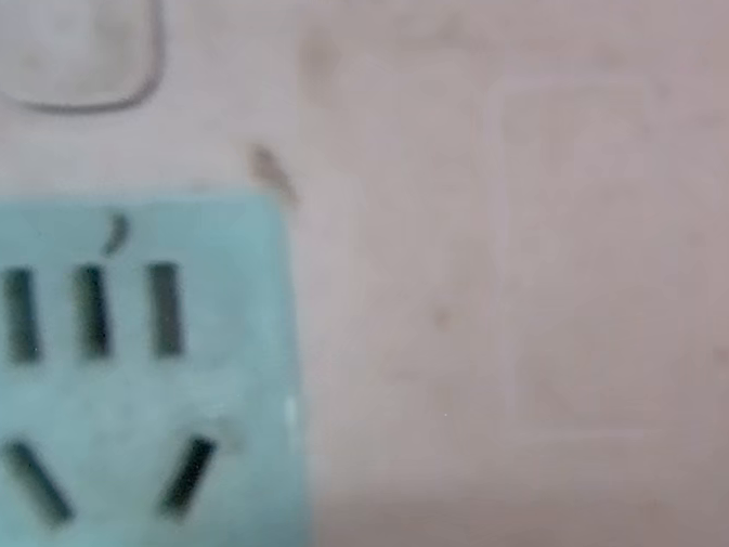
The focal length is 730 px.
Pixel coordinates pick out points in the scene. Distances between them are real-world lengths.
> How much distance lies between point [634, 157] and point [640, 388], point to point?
2 centimetres.
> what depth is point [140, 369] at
7 centimetres.
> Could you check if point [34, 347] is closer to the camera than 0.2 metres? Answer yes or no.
Yes.
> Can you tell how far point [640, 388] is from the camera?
6 centimetres.
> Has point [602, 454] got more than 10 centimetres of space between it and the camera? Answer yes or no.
No.
